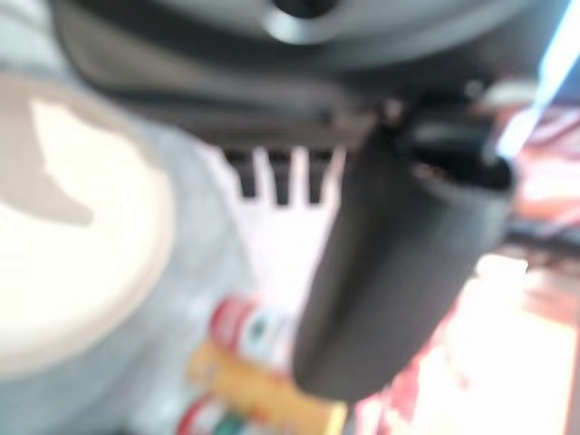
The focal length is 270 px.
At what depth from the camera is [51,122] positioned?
0.462ft

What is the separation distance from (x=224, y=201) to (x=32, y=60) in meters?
0.189

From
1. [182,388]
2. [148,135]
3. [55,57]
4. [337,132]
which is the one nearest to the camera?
[337,132]

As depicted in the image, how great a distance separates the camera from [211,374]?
12.49 inches

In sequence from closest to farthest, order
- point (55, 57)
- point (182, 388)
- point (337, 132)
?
point (337, 132) → point (55, 57) → point (182, 388)

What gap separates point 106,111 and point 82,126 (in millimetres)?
16

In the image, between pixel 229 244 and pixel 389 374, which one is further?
pixel 229 244

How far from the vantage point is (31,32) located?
0.427 ft

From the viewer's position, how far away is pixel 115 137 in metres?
0.168

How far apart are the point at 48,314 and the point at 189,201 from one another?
0.129 m

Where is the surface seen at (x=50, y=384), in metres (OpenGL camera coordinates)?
(-0.170, -0.106, -0.180)

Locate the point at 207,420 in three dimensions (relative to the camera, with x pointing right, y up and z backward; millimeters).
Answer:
(-104, -211, -299)

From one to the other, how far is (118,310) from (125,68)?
216 millimetres

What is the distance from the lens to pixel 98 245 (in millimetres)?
185

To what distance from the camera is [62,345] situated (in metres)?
0.177

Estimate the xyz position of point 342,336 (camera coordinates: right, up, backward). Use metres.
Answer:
(0.010, -0.027, -0.069)

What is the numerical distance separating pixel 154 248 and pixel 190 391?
19.6cm

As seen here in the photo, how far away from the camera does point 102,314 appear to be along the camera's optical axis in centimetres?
19.9

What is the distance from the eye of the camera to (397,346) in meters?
0.069

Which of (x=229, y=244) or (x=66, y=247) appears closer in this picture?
(x=66, y=247)

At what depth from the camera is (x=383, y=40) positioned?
0.135 ft

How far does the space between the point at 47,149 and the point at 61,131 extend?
11 mm

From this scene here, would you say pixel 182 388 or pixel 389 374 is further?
pixel 182 388
